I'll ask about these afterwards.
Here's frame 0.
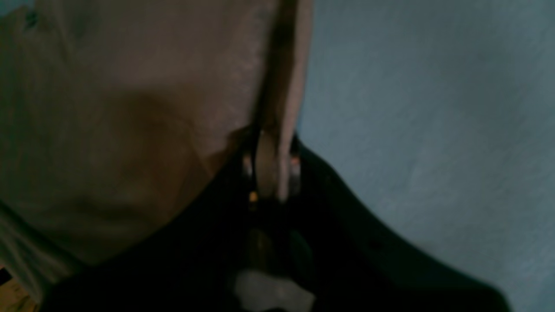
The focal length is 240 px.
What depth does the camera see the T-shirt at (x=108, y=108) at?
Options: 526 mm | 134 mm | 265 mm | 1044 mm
134 mm
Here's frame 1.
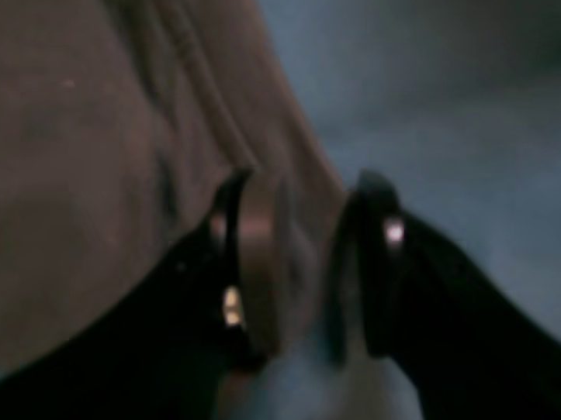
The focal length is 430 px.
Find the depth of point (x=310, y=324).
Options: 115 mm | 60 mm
115 mm
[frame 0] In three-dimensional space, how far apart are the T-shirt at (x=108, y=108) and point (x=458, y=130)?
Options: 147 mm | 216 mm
216 mm
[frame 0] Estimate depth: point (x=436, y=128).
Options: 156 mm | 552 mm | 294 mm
156 mm
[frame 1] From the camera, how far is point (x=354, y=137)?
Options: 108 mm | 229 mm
108 mm
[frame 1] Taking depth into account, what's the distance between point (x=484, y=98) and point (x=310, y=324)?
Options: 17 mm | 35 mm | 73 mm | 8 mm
73 mm
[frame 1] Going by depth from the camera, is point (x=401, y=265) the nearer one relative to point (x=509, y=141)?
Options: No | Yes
Yes
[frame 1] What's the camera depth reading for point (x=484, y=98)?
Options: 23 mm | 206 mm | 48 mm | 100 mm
100 mm
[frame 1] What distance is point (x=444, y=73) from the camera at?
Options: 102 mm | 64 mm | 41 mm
102 mm
